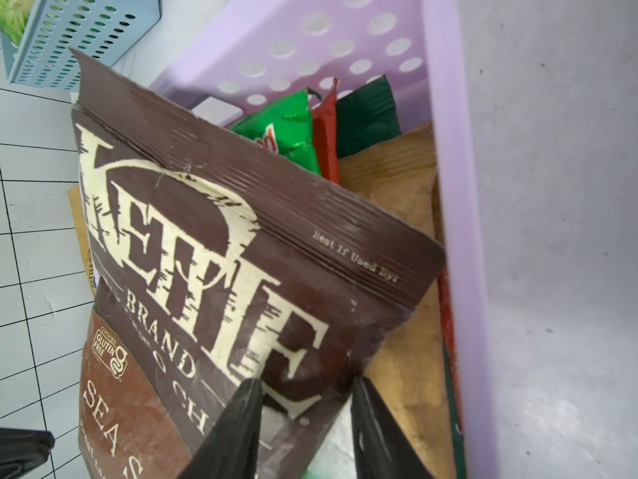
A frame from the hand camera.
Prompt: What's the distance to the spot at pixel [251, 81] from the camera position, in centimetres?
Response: about 10.7 cm

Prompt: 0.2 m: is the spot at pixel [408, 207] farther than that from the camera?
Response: no

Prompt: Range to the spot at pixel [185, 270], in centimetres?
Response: about 10.5 cm

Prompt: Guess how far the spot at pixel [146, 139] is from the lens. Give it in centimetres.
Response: about 10.5 cm

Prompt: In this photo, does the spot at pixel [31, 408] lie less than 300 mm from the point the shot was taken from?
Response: no

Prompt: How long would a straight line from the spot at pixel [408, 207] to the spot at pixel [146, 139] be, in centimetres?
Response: about 11.0 cm

